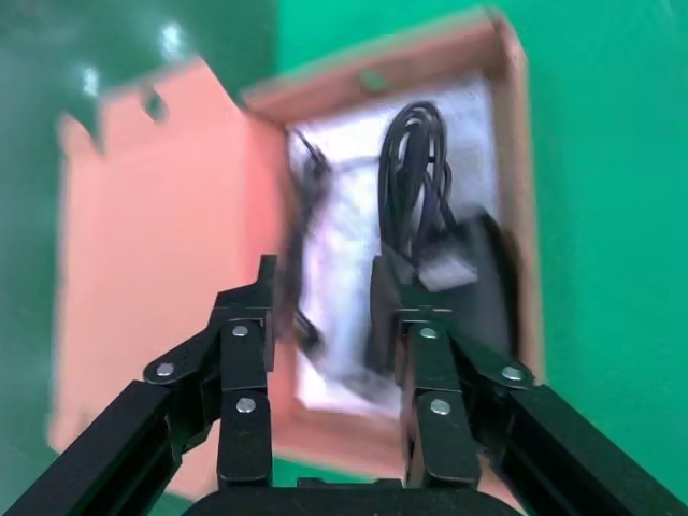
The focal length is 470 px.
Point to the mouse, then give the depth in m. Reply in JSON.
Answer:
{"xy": [489, 290], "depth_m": 0.242}

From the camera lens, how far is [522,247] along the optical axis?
9.75 inches

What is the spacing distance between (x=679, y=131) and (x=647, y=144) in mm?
13

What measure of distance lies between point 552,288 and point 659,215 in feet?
0.20

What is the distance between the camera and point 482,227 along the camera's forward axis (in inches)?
10.05

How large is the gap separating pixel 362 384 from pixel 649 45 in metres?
0.24

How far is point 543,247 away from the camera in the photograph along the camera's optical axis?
0.885 ft

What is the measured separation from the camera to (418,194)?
263mm

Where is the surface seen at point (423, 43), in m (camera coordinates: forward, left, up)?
(0.259, -0.042, 0.116)

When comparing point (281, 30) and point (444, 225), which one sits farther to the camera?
point (281, 30)

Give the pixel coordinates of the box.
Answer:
[515, 162]

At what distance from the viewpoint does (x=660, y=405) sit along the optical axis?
240 millimetres

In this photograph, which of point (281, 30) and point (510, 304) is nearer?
point (510, 304)

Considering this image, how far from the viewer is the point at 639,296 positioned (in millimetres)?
246

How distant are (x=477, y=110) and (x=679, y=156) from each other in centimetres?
10.1

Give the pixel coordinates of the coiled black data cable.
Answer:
(415, 173)

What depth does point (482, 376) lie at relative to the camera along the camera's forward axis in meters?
0.11

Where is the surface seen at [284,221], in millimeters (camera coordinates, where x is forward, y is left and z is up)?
(323, 42, 25)

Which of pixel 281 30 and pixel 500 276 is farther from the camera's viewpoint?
pixel 281 30

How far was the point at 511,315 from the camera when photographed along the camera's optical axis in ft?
0.80
